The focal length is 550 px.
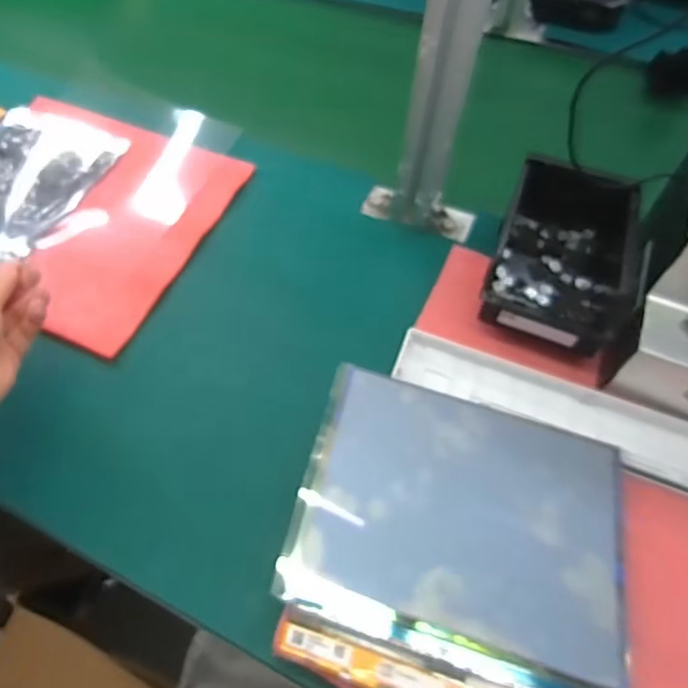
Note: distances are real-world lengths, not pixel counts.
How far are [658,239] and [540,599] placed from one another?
281 millimetres

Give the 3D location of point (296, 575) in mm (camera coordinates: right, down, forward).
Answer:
(-33, 145, 380)

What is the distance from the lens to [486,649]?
1.234 ft

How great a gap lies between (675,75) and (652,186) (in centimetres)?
28.0

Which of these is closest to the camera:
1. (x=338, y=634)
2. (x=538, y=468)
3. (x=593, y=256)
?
(x=338, y=634)

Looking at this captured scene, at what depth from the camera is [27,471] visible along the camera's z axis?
41.9 cm

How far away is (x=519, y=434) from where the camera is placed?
44.4cm

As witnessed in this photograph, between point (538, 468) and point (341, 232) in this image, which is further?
point (341, 232)

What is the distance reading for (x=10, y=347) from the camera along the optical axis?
1.314 ft

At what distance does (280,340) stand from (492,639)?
273 millimetres

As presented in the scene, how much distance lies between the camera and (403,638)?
1.232 ft

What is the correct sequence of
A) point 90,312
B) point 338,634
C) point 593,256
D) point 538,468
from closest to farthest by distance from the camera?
point 338,634 → point 538,468 → point 90,312 → point 593,256

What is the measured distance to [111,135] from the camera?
1.993 ft

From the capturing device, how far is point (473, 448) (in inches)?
17.05

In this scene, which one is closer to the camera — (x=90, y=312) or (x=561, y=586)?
(x=561, y=586)

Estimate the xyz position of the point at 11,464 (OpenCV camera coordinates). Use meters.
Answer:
(-0.251, 0.088, 0.414)

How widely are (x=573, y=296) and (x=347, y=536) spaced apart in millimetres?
298

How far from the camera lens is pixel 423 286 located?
0.528 metres

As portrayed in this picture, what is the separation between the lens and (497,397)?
1.529 ft

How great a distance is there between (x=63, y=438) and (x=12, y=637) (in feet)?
1.070

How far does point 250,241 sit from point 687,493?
1.328 ft

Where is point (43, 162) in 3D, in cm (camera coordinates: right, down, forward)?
(-33.6, -20.3, 57.1)

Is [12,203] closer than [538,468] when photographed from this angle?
No
